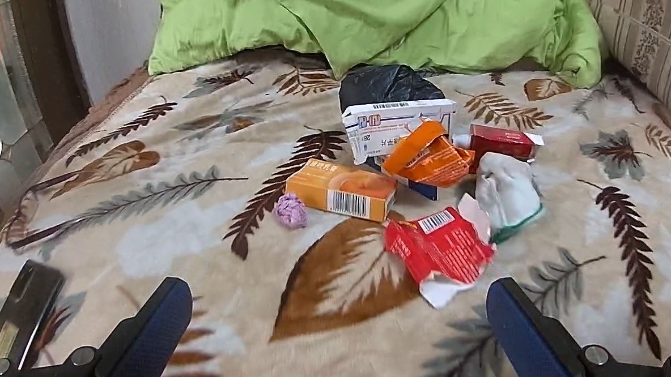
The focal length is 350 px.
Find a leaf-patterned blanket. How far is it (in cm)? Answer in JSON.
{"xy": [314, 375], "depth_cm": 19.8}
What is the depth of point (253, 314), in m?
0.234
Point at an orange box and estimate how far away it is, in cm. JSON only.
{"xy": [327, 186], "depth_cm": 32.9}
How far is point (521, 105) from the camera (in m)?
0.532
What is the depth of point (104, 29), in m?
0.878
